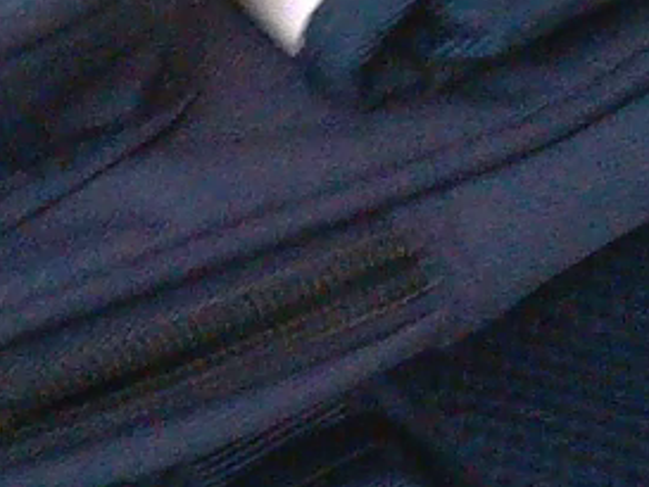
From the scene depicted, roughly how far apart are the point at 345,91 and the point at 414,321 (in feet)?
0.099

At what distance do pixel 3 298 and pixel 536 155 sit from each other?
0.067 metres

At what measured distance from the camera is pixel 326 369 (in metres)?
0.114

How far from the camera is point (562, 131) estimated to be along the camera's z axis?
0.121 m

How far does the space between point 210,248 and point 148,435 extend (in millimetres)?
24

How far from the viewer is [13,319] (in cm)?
10.4

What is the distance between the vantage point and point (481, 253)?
0.386 ft

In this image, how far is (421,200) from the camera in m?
0.116

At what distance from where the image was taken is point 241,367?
112mm

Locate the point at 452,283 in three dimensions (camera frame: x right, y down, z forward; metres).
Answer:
(0.016, 0.005, 0.116)

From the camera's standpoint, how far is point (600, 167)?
0.123 meters

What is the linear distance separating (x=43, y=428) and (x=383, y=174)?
0.050m

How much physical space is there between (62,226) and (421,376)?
51mm

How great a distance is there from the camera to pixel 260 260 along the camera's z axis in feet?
0.364

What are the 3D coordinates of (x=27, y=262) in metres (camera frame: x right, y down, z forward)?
(-0.034, 0.002, 0.106)

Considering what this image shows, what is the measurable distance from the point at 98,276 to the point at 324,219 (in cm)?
2.7

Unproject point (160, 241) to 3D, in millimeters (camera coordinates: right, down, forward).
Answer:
(-19, 0, 107)

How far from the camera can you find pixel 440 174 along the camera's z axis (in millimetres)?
115
